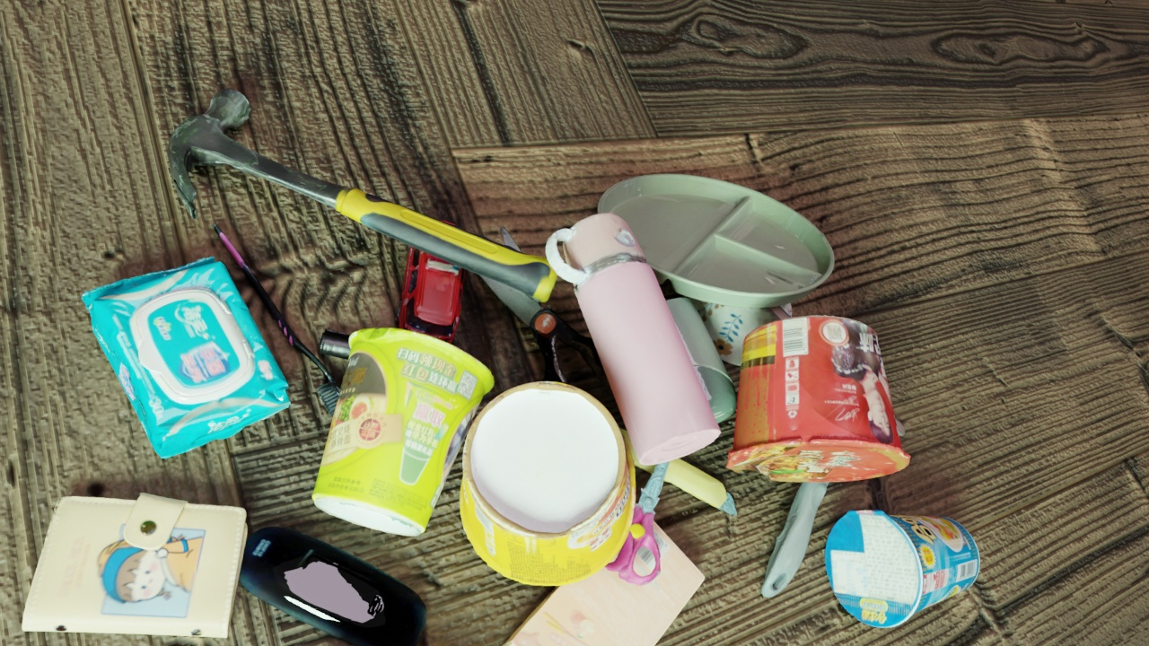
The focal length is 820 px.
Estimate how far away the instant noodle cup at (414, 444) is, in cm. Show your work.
Edges: (402, 329), (404, 536)
Actual span ≈ 14.8 cm
Apparent span = sqrt((404 - 402)^2 + (536 - 329)^2) = 207 px
Depth = focal length * actual span / apparent span = 820 * 14.8 / 207 = 58.6 cm
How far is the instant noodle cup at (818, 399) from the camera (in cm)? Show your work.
Edges: (728, 455), (909, 455)
Actual span ≈ 14.6 cm
Apparent span = 909 - 728 = 181 px
Depth = focal length * actual span / apparent span = 820 * 14.6 / 181 = 66.1 cm
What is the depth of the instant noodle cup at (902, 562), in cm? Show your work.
Edges: (824, 564), (980, 564)
Actual span ≈ 13.8 cm
Apparent span = 980 - 824 = 156 px
Depth = focal length * actual span / apparent span = 820 * 13.8 / 156 = 72.5 cm
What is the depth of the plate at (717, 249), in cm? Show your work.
Edges: (598, 211), (835, 259)
Actual span ≈ 23.2 cm
Apparent span = sqrt((835 - 598)^2 + (259 - 211)^2) = 242 px
Depth = focal length * actual span / apparent span = 820 * 23.2 / 242 = 78.6 cm
